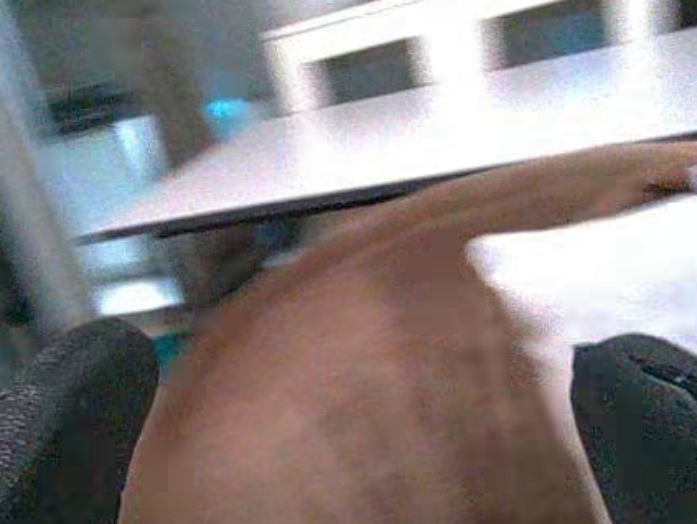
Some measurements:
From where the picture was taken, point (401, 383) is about 24 in away.
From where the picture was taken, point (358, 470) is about 23 in away.
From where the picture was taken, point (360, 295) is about 25 in away.
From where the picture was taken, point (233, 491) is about 21 in away.
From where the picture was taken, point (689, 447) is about 3 in away.
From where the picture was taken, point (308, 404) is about 23 in away.
